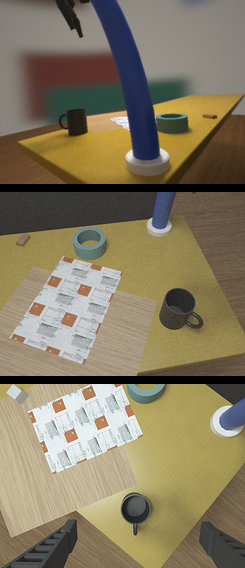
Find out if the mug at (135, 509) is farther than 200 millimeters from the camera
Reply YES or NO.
YES.

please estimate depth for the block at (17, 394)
The camera is 505 millimeters from the block at (17, 394).

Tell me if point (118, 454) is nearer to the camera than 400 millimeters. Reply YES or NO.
NO.

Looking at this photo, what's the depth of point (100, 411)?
About 528 millimeters.

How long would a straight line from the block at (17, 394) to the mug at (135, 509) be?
About 481 millimeters, straight-line.

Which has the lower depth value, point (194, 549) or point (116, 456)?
Point (116, 456) is nearer the lens.

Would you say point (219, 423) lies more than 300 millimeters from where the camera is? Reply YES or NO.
YES.

